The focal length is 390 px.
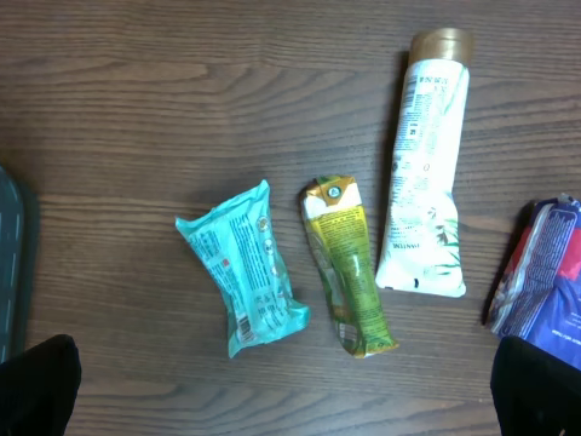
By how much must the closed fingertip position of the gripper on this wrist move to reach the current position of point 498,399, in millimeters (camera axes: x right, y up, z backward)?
(49, -5, 10)

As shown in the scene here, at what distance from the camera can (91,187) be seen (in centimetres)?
34.7

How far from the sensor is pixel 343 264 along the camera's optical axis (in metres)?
0.288

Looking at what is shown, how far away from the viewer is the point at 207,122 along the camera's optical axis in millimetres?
348

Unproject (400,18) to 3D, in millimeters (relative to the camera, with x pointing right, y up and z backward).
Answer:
(97, 176, -349)

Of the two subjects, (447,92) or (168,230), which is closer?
(447,92)

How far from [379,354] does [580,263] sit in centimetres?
16.9

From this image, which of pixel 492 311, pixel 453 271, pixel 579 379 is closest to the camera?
pixel 579 379

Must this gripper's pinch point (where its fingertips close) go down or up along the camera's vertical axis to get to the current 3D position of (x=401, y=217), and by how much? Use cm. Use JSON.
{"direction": "up", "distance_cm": 3.5}

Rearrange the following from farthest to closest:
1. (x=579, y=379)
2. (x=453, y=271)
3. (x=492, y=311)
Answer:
1. (x=492, y=311)
2. (x=453, y=271)
3. (x=579, y=379)

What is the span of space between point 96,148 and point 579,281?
40.3 centimetres

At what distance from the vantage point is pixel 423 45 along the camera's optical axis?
1.017ft

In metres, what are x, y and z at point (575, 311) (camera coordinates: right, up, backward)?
(0.207, -0.068, -0.289)

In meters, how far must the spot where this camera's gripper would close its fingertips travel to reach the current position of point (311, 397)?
0.281

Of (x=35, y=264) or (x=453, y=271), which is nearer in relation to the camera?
(x=453, y=271)

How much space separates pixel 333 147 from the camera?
0.348 meters

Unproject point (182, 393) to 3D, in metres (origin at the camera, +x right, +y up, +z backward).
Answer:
(-0.097, -0.156, -0.346)

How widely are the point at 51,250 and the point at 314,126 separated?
10.24 inches

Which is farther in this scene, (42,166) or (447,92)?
(42,166)

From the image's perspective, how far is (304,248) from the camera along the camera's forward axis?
0.347 metres

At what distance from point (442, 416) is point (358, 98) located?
0.289 metres

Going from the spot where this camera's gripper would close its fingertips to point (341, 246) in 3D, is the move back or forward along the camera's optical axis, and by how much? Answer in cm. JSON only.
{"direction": "forward", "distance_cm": 19.2}

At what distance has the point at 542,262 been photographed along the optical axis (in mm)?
306

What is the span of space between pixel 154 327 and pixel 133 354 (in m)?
0.031

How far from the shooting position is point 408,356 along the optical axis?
0.347 metres

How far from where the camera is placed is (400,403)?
1.137ft

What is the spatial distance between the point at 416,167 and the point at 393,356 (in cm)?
16.6
